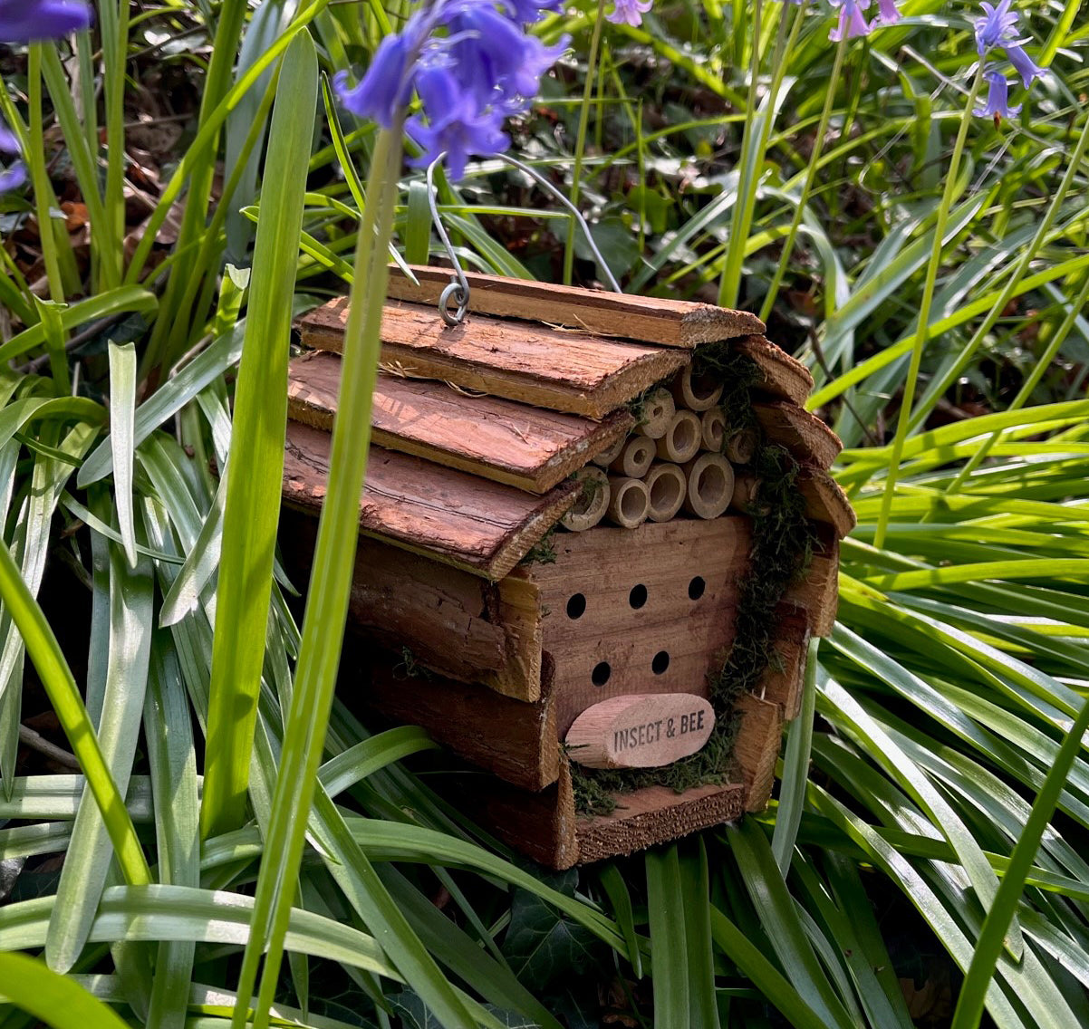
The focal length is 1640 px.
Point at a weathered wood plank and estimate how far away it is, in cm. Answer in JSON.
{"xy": [505, 356], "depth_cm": 44.1}
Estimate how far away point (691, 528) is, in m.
0.476
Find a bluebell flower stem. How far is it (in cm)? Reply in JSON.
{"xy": [926, 311], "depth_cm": 53.0}
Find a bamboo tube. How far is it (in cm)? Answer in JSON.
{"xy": [709, 485], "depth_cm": 47.8}
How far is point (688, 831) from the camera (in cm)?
47.3
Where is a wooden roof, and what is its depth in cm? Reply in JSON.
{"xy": [519, 408], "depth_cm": 43.3}
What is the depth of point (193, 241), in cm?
52.9
